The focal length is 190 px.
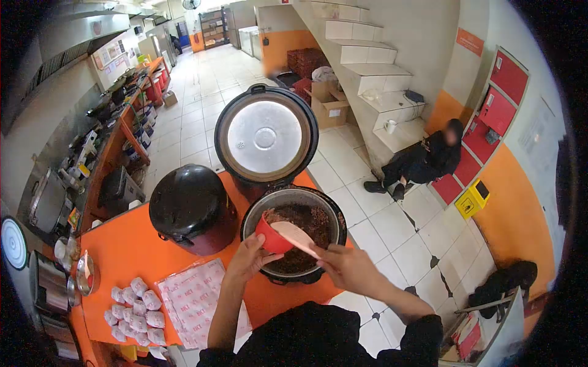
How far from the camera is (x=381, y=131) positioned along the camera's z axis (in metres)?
1.586

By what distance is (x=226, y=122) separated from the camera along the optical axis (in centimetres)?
42.7

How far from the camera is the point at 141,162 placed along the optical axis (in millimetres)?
1878

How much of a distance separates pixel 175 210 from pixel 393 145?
180.3cm

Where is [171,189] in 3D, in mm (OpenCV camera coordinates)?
(-343, 20, 506)

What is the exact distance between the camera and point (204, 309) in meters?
0.490

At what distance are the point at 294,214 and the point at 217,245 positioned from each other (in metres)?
0.263

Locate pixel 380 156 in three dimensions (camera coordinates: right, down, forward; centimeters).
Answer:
(94.0, -25.5, 163.6)

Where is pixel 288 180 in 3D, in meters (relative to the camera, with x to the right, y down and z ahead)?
(0.015, -0.004, 0.531)

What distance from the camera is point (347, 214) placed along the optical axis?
1.546m

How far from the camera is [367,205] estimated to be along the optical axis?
1.577 meters

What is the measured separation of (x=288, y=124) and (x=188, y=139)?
2.380m

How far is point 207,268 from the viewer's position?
58.2 cm

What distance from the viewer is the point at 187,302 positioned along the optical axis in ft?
1.625

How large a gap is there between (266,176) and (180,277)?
1.605ft

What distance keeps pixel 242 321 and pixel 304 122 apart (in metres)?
0.614

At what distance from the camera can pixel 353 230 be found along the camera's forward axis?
148.4cm
